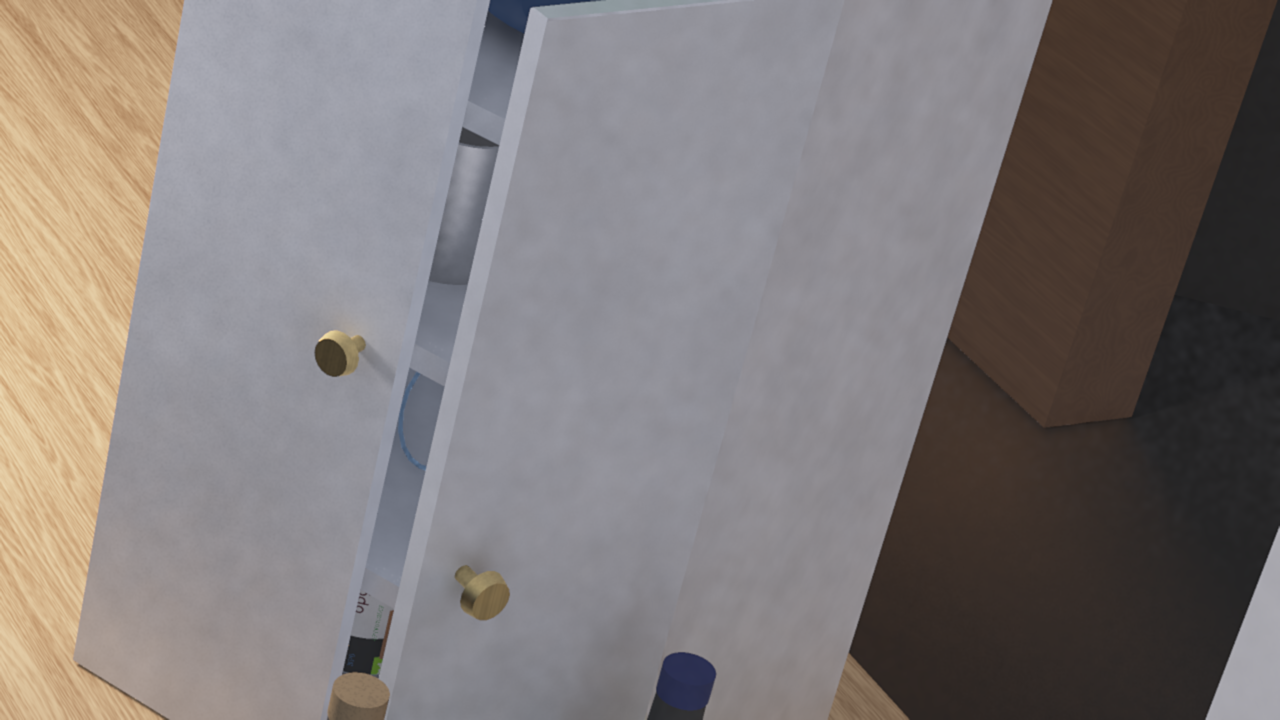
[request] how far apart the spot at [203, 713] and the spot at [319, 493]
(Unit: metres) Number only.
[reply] 0.21
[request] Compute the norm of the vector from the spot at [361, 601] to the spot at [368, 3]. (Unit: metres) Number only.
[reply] 0.47
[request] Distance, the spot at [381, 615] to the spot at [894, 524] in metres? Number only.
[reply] 1.80
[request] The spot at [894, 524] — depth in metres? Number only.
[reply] 3.89
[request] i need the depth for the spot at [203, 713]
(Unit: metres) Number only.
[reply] 2.10
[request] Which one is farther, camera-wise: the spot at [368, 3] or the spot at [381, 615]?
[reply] spot at [381, 615]
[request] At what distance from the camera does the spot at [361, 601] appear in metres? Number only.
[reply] 2.15
